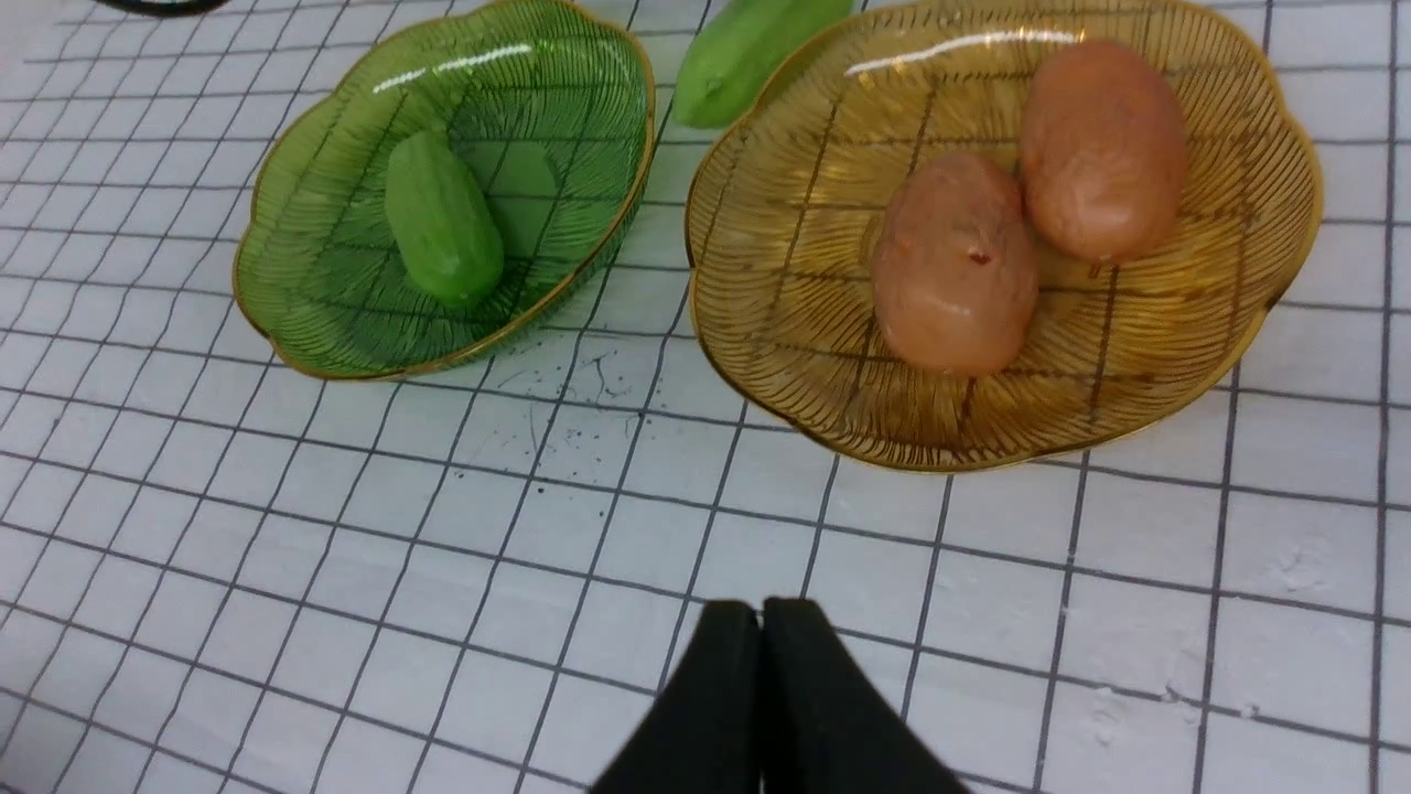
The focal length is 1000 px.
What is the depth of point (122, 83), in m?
0.759
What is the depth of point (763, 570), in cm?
40.5
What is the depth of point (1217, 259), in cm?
39.2
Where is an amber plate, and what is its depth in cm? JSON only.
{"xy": [772, 277], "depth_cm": 46.5}
